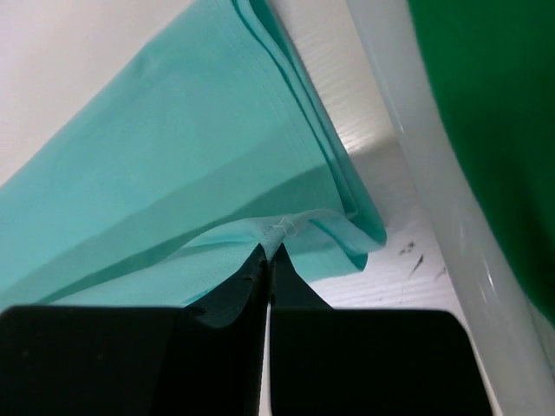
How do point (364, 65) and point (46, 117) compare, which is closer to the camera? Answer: point (364, 65)
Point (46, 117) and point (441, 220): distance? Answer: around 299 mm
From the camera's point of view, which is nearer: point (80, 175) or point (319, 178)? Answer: point (319, 178)
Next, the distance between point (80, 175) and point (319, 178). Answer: around 200 mm
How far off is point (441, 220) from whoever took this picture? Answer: around 182 mm
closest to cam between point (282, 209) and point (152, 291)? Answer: point (282, 209)
